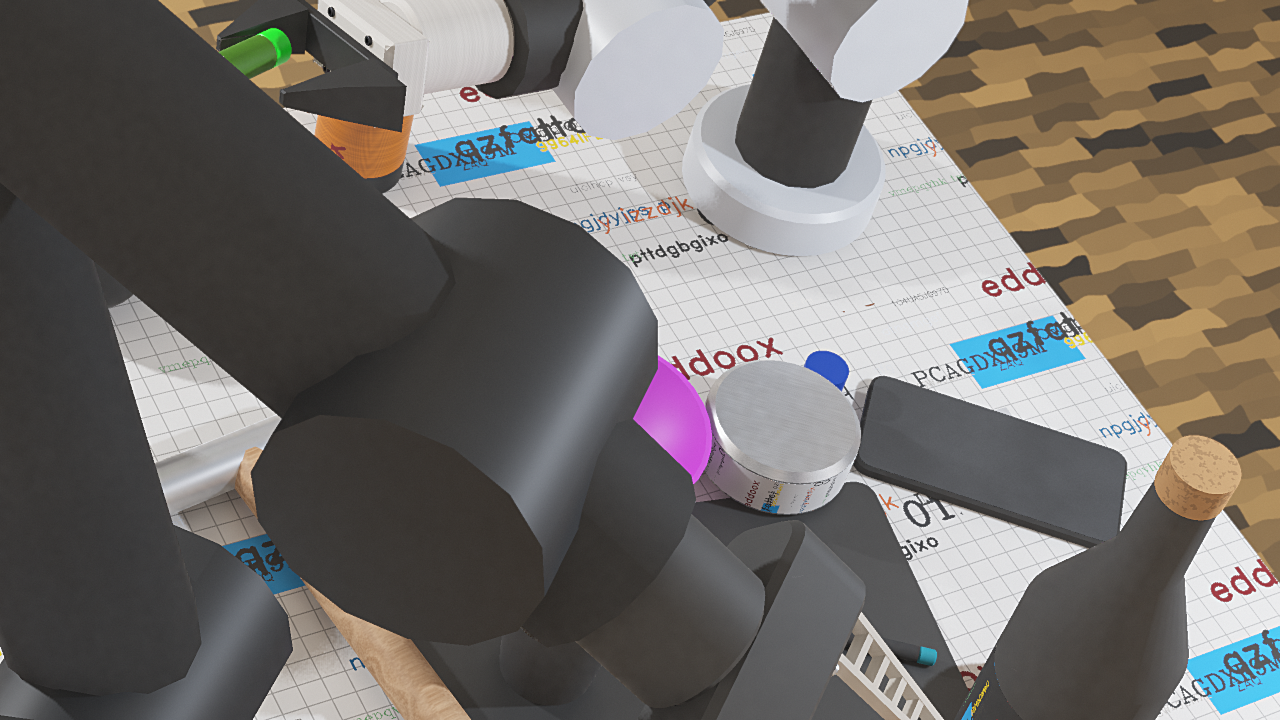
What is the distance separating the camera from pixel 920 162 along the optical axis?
61.57 inches

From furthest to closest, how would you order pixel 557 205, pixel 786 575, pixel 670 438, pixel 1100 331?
1. pixel 1100 331
2. pixel 557 205
3. pixel 670 438
4. pixel 786 575

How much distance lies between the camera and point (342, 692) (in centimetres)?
121.8

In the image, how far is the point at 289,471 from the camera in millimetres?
768

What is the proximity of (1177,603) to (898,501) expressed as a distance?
12.88 inches

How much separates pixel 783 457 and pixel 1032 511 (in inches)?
5.95

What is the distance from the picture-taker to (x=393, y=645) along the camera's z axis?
120.8 cm

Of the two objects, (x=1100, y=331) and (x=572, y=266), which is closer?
(x=572, y=266)

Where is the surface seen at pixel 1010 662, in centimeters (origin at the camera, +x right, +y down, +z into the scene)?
(16.0, 13.1, 110.1)

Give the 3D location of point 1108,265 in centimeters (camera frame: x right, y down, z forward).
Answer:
(49.4, -10.0, 268.6)

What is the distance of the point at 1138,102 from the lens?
287.9 cm

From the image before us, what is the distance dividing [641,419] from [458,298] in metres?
0.588

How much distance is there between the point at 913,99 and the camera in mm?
2797

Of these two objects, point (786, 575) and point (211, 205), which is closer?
point (211, 205)

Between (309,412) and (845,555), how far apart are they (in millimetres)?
628

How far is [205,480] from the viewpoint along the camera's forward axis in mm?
1253

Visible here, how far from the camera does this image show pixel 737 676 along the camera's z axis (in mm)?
828
